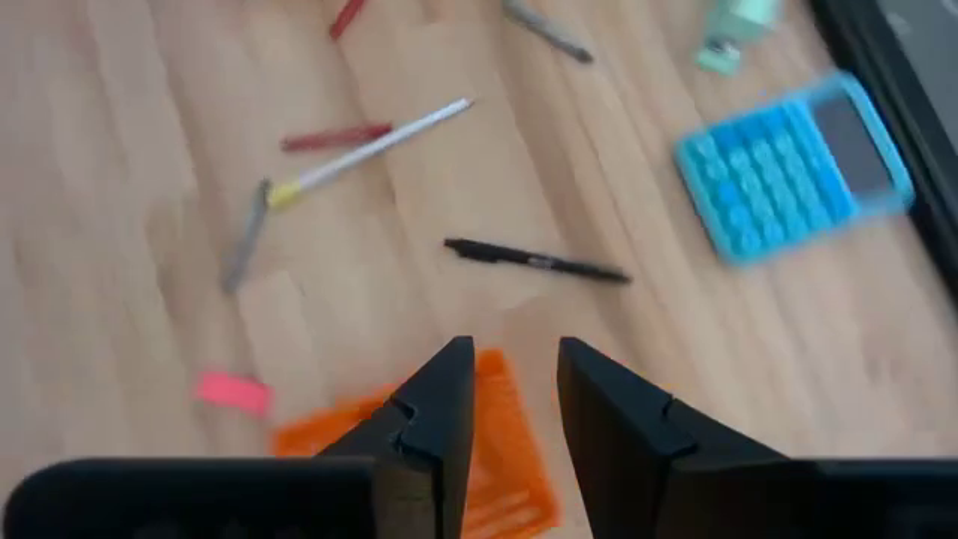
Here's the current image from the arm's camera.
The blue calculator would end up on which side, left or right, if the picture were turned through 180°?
Left.

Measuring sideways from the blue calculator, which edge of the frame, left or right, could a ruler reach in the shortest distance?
Right.

